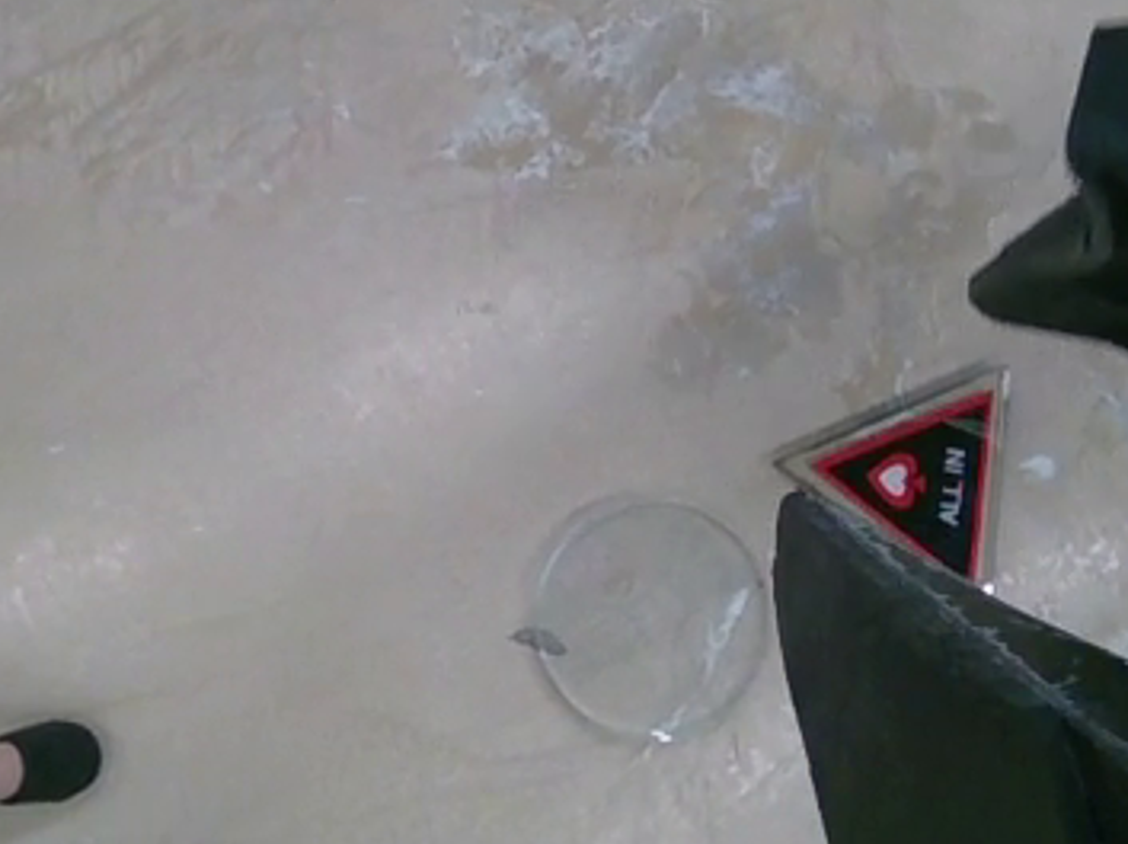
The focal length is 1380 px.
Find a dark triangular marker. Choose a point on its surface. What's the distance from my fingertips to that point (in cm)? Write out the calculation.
Where the fingertips would meet: pixel (369, 519), depth ≈ 14.8 cm
Dark triangular marker: pixel (896, 465), depth ≈ 37.6 cm
Forward = object depth - fingertip depth = 37.6 - 14.8 = 22.8 cm
Right of the fingertips ≈ 13.2 cm
Down from the fingertips ≈ 2.3 cm
Distance = √(forward² + right² + down²) = √(22.8² + 13.2² + 2.3²) = 26.4 cm
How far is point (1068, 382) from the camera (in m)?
0.390
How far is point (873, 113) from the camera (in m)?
0.395
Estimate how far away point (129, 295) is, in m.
0.374
